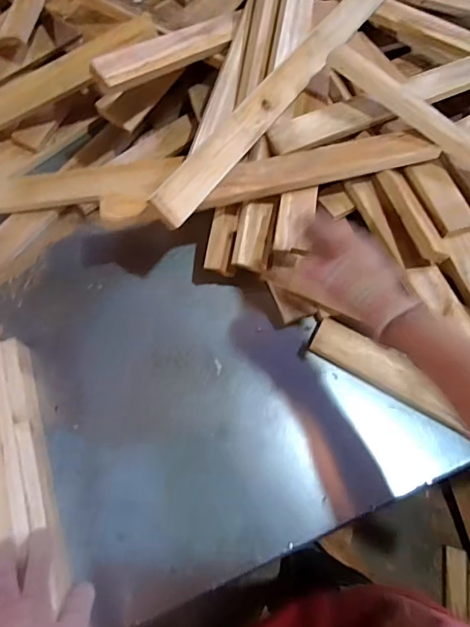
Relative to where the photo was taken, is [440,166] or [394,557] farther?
[394,557]

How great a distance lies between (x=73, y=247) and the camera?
716mm

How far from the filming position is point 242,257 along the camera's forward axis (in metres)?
0.638

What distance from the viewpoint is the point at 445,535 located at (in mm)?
1333

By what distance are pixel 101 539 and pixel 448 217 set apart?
630 mm

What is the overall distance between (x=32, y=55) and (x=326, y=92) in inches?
20.94

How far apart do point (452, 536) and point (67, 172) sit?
135.2 cm

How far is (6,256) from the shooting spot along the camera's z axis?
0.694 m

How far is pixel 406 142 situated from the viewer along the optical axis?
64.0 centimetres

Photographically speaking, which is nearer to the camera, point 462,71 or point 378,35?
point 462,71

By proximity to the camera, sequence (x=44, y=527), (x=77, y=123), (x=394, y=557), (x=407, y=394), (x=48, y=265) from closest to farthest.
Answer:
1. (x=44, y=527)
2. (x=407, y=394)
3. (x=48, y=265)
4. (x=77, y=123)
5. (x=394, y=557)

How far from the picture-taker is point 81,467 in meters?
0.610

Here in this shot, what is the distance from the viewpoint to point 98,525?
1.910 feet

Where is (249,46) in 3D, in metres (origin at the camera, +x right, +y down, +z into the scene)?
(0.022, -0.425, 0.683)

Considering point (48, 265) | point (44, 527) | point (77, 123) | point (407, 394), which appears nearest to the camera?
point (44, 527)

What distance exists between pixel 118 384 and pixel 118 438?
73mm

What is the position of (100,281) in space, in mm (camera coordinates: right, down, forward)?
(-211, -53, 704)

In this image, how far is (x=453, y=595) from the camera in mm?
1281

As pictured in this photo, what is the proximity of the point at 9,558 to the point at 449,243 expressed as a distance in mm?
675

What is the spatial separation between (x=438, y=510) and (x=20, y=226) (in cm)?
131.8

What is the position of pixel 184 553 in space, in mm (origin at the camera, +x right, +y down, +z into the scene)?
(-62, 286, 575)

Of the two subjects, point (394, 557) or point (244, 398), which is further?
point (394, 557)

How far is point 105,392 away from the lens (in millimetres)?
649
